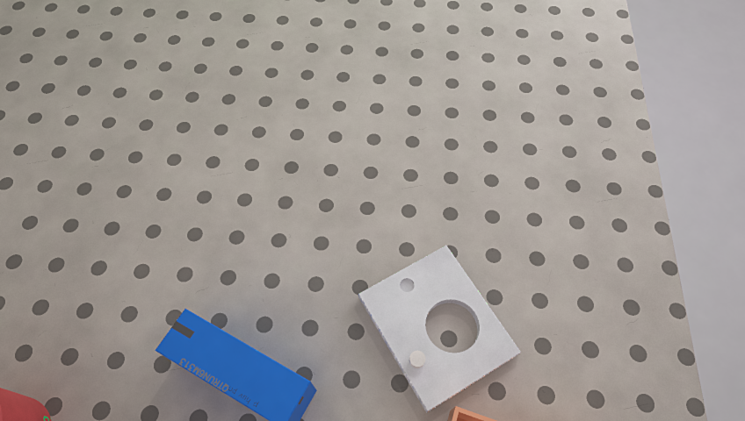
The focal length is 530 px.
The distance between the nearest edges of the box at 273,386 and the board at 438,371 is 66 mm.
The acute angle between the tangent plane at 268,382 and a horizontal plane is 0 degrees.
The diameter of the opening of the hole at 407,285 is 12 mm.
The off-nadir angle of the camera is 27 degrees.
